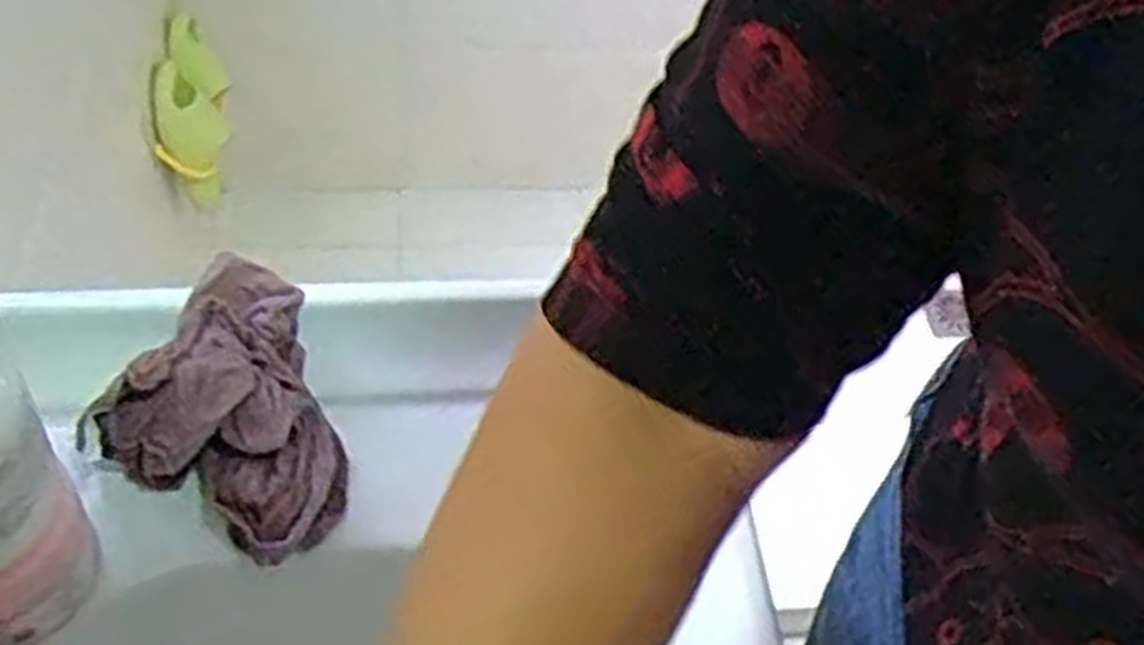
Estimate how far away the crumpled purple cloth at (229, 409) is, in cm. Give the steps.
Edge pixels: (115, 377), (342, 520)
Physical size ≈ 13.5 cm
Apparent size = √((342 - 115)² + (520 - 377)²) = 268 px
Focal length ≈ 1120 px
Distance = focal length × physical size / apparent size = 1120 × 13.5 / 268 = 56.4 cm
